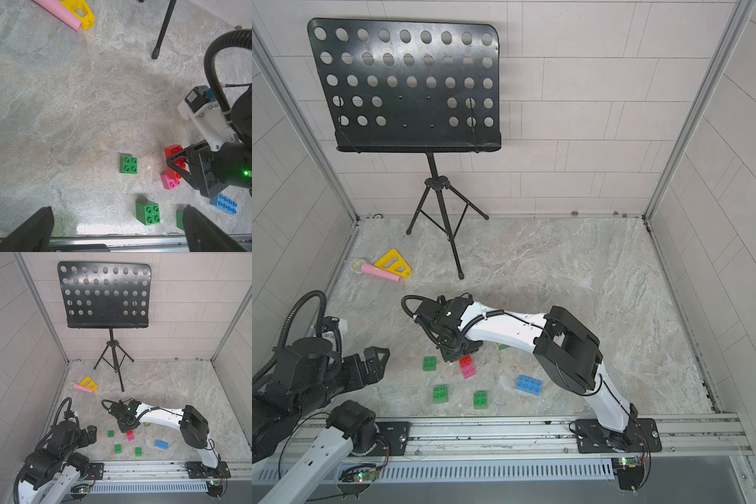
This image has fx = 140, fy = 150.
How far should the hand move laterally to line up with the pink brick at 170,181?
116 mm right
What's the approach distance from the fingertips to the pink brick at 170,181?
169 mm
